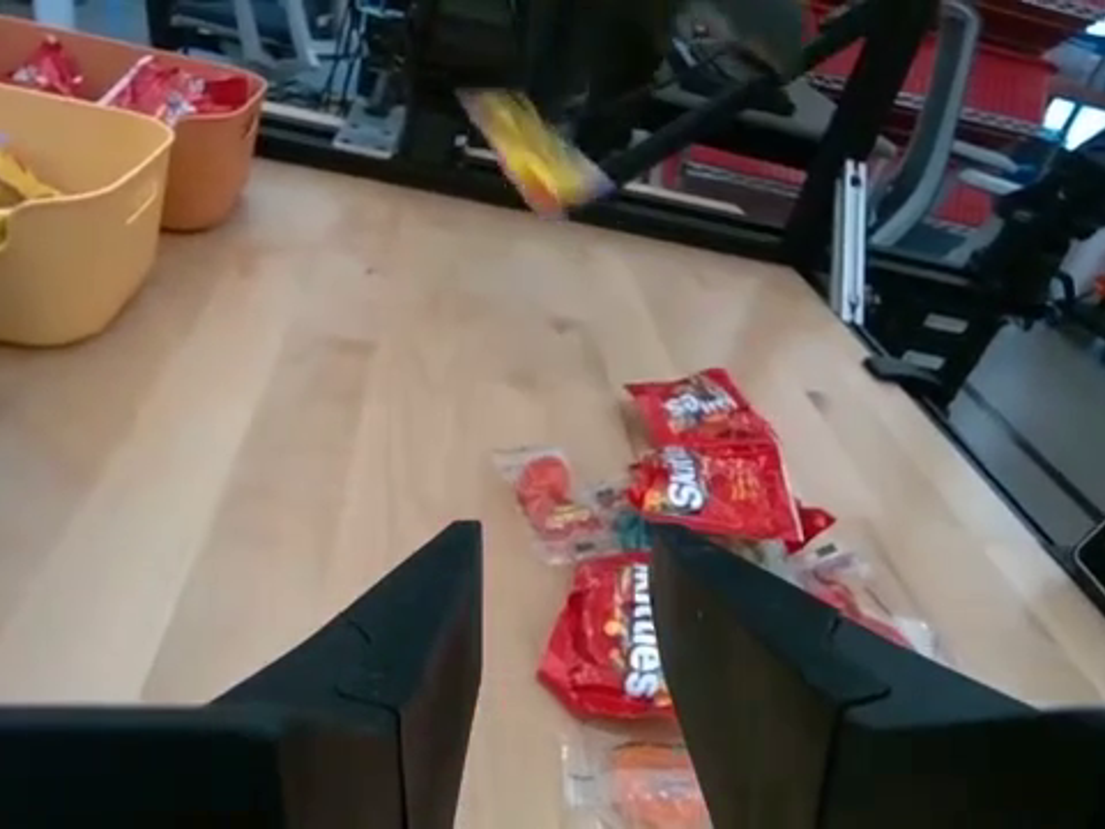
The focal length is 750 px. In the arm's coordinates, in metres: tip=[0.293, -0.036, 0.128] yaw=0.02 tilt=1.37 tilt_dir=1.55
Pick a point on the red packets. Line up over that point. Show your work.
Red packets: pixel (696, 482)
Spot straight below the gripper: below the image
Offset right in the image: about 0.092 m
Offset up in the image: about 0.177 m
Image right, in the arm's axes = (cos(yaw), sin(yaw)) = (cos(0.02), sin(0.02)) = (1.000, 0.020)
Image up, in the arm's axes = (-sin(yaw), cos(yaw)) = (-0.020, 1.000)
Move = offset right * image right + offset up * image up = 0.092 * (1.000, 0.020) + 0.177 * (-0.020, 1.000) = (0.088, 0.179) m
Goal = tip + move = (0.293, -0.036) + (0.088, 0.179) = (0.381, 0.143) m
Distance to move = sqrt(0.088^2 + 0.179^2) = 0.199 m
Lined up before the move (within 0.02 m)? 0.199 >= 0.02, so no
